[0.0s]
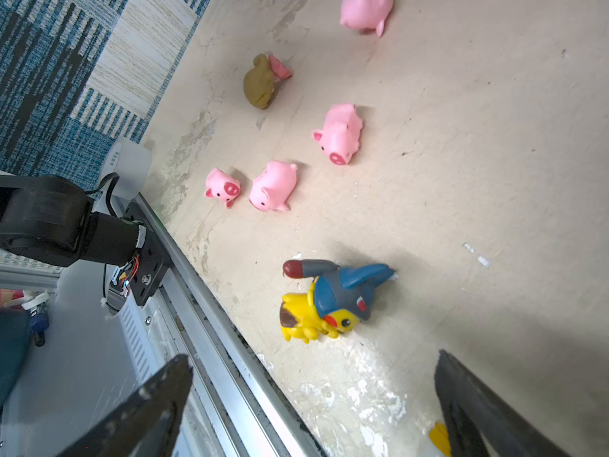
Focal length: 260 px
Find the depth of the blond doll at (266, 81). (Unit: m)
0.271 m

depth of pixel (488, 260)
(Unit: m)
0.136 m

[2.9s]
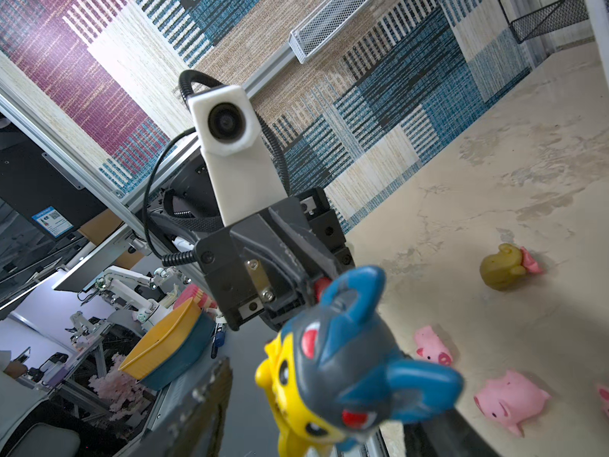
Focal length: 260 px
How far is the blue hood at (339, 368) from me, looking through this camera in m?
0.062 m

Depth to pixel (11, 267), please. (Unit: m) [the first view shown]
0.563 m

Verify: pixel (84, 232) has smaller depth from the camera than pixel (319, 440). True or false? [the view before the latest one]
False

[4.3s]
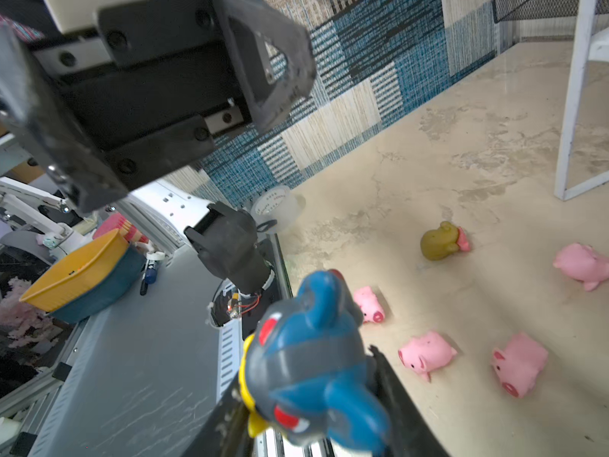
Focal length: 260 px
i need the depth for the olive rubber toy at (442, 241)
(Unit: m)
0.302 m

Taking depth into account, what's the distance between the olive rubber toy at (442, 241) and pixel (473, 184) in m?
0.139 m

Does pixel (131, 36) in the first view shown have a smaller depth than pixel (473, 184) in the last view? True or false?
False

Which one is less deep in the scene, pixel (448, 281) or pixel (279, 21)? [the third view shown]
Pixel (279, 21)

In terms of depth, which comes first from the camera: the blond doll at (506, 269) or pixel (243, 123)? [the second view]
Pixel (243, 123)

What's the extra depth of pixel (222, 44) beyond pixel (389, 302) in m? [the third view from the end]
0.269 m

